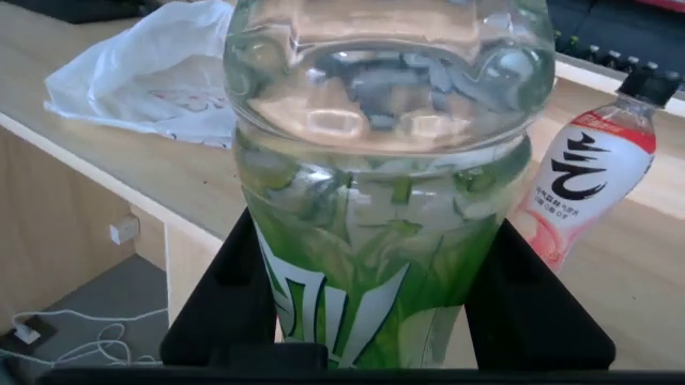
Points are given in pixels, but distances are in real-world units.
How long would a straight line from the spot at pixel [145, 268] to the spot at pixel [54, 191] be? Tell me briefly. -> Estimated: 45.5 centimetres.
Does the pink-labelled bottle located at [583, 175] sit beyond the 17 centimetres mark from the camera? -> yes
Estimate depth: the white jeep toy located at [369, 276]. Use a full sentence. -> No white jeep toy in view, so I can't say.
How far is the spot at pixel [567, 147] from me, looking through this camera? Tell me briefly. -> 27.4 centimetres.
